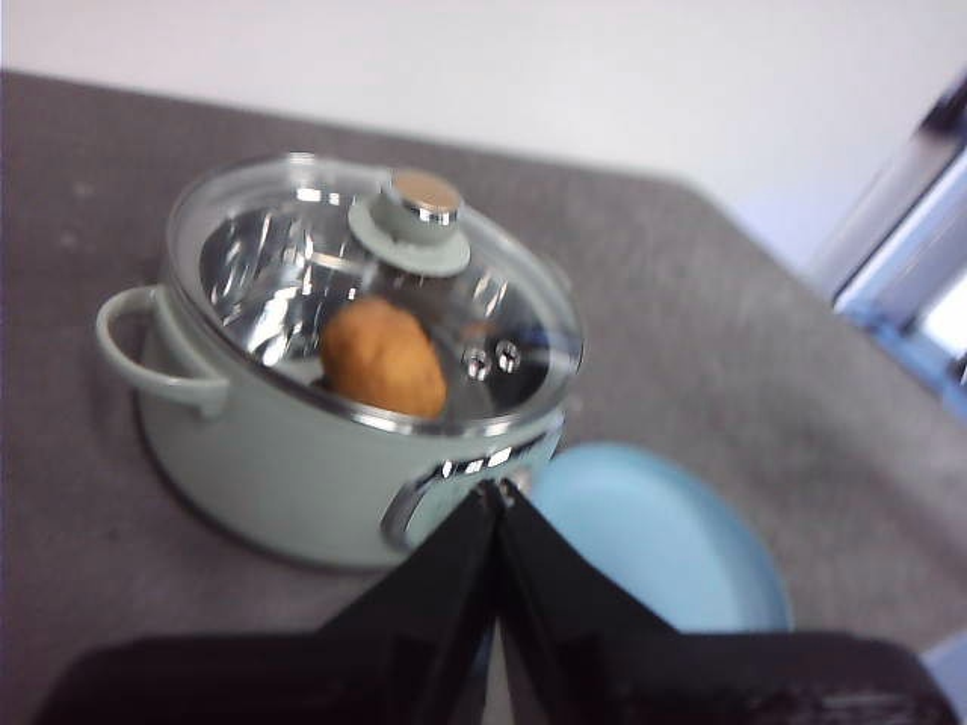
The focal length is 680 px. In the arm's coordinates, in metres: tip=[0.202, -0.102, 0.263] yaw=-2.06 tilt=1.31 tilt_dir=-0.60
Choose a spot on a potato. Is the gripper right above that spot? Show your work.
Potato: pixel (384, 358)
Going straight down, the gripper lands: below the picture
Gap right in the picture ≈ -0.011 m
Gap up in the picture ≈ 0.225 m
Picture right, in the arm's axes = (cos(yaw), sin(yaw)) = (cos(-2.06), sin(-2.06)) = (-0.470, -0.883)
Picture up, in the arm's axes = (-sin(yaw), cos(yaw)) = (0.883, -0.470)
Move = gap right × picture right + gap up × picture up = -0.011 × (-0.470, -0.883) + 0.225 × (0.883, -0.470) = (0.204, -0.096) m
Target = tip + move = (0.202, -0.102) + (0.204, -0.096) = (0.406, -0.198) m
Distance to move = √(0.204² + (-0.096)²) = 0.225 m
Lined up (within 0.02 m)? 0.225 ≥ 0.02, so no
